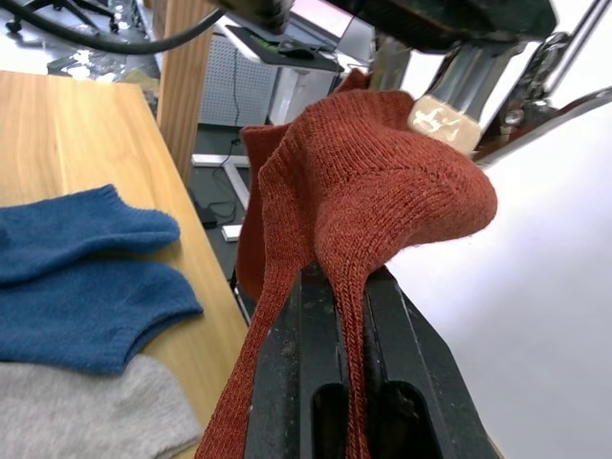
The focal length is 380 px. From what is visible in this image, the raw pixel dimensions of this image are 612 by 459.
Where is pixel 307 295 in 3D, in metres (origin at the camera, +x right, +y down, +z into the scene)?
(0.000, 0.013, 0.072)

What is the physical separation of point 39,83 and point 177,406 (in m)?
0.425

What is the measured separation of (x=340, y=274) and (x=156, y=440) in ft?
0.599

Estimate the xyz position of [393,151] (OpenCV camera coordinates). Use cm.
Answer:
(2.1, -1.9, 9.1)

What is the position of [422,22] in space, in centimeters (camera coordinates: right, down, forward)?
(3.1, -5.5, 9.8)

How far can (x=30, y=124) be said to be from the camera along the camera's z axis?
1.223 ft

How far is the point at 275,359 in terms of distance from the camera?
6.4cm

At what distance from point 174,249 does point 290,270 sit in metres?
0.221

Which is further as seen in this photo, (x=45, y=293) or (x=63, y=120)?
(x=63, y=120)

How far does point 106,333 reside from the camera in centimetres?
22.1

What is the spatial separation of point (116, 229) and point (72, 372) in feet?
0.399

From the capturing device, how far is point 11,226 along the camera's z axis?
26.5 cm

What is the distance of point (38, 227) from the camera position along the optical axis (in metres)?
0.276

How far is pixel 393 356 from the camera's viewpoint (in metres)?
0.062

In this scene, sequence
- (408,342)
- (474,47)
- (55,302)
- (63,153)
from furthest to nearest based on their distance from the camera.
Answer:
(63,153)
(55,302)
(474,47)
(408,342)

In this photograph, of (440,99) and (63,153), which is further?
(63,153)

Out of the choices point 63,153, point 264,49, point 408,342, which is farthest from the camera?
point 264,49

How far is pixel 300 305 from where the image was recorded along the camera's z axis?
0.231 feet

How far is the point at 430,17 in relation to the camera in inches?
3.80

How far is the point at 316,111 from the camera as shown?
11.2 centimetres

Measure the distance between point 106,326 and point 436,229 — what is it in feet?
0.708

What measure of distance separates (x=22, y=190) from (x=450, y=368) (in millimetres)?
358

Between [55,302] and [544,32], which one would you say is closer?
[544,32]
